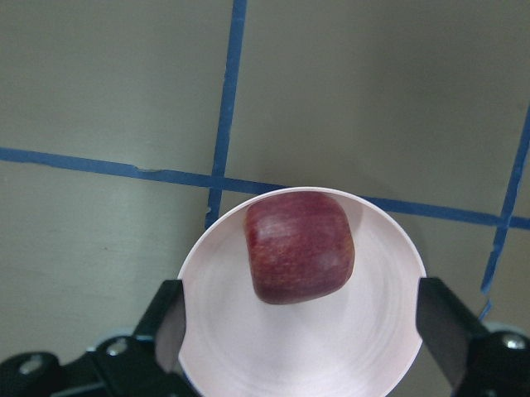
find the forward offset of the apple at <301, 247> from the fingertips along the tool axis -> 69 millimetres
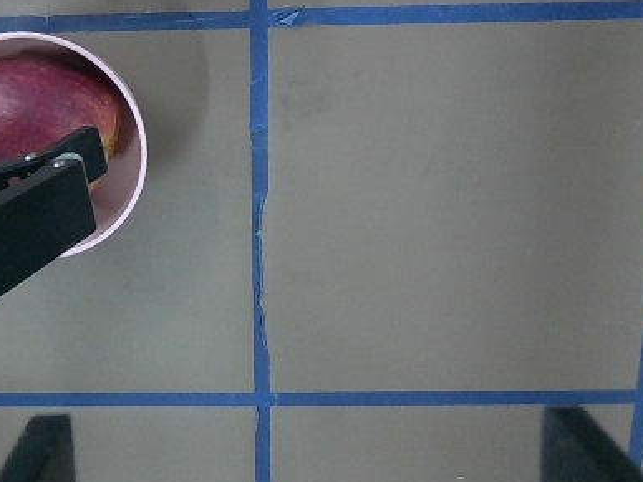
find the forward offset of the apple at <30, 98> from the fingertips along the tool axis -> 225 millimetres
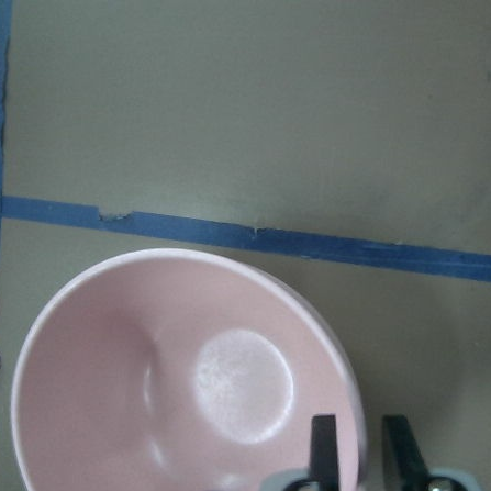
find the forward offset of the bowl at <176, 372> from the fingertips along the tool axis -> 49 millimetres
